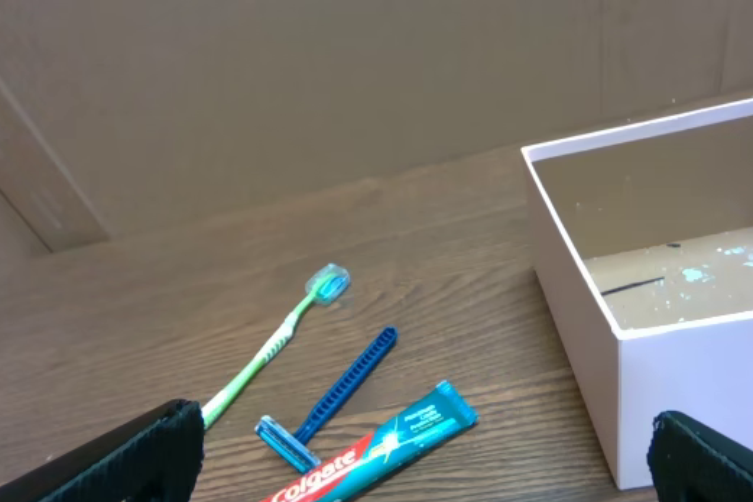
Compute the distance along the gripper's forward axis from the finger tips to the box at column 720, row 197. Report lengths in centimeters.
About 25.7 cm.
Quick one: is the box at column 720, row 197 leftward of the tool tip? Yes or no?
No
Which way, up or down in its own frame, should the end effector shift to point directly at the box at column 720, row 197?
Down.
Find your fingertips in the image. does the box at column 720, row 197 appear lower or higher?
Higher.
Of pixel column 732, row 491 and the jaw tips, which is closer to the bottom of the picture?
Pixel column 732, row 491.
